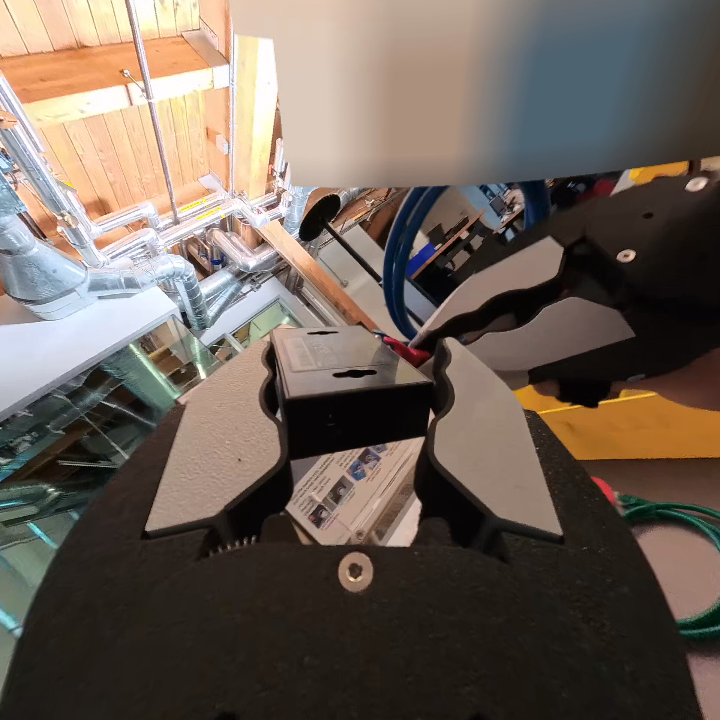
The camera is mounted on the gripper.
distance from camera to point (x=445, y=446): 7.7 centimeters
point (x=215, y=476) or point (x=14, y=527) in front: point (x=215, y=476)
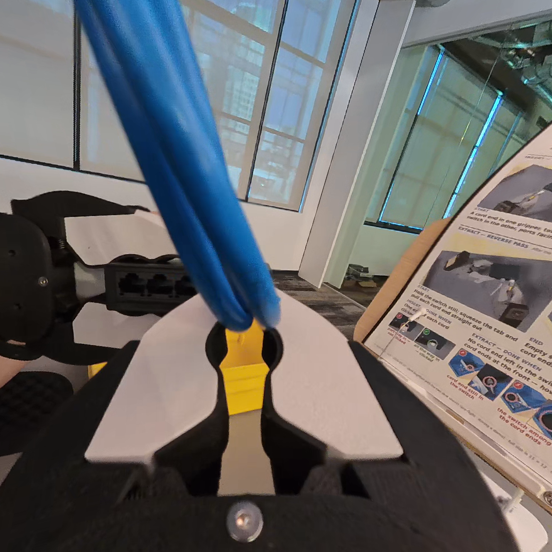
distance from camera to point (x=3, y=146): 209.4 centimeters
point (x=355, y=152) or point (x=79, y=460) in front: point (x=79, y=460)
